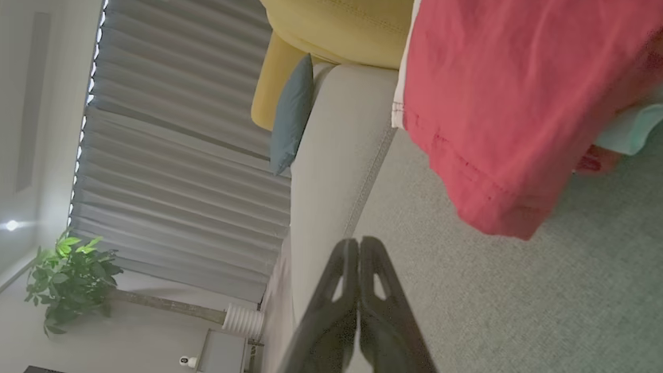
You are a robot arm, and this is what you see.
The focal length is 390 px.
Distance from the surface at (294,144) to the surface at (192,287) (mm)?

Straight line: 3152 mm.

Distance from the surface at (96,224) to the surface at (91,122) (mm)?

Straight line: 1033 mm.

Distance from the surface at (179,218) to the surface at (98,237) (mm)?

Straight line: 843 mm.

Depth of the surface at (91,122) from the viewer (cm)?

Depth: 378.9 cm.

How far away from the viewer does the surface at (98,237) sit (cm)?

I'd estimate 409.2 cm.

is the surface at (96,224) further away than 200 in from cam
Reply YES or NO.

NO

